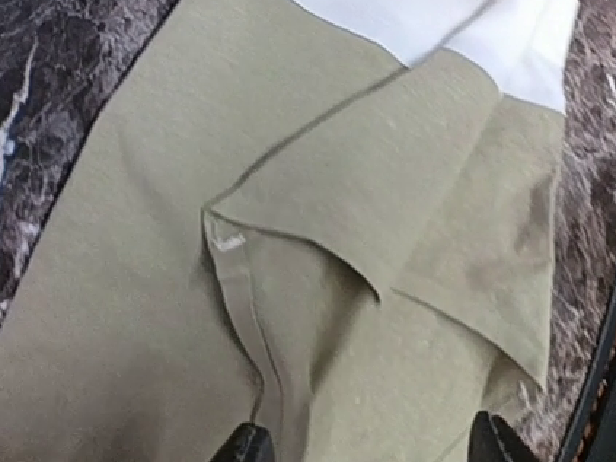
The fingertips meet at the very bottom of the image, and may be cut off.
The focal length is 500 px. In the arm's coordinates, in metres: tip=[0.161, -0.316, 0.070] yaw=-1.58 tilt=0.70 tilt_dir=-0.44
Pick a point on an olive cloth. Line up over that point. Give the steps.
Olive cloth: pixel (296, 241)
Spot straight below the gripper: (307, 387)
Error right in the picture ≈ -0.004 m
Error up in the picture ≈ 0.047 m
Picture right, in the arm's axes = (cos(yaw), sin(yaw)) = (cos(-1.58), sin(-1.58)) = (-0.009, -1.000)
Picture up, in the arm's axes = (-sin(yaw), cos(yaw)) = (1.000, -0.009)
Move = error right * picture right + error up * picture up = -0.004 * (-0.009, -1.000) + 0.047 * (1.000, -0.009) = (0.047, 0.004) m
New position = tip + move = (0.161, -0.316) + (0.047, 0.004) = (0.208, -0.312) m
Length of the move = sqrt(0.047^2 + 0.004^2) = 0.047 m
Lined up to begin with (within 0.02 m)? 0.047 >= 0.02, so no
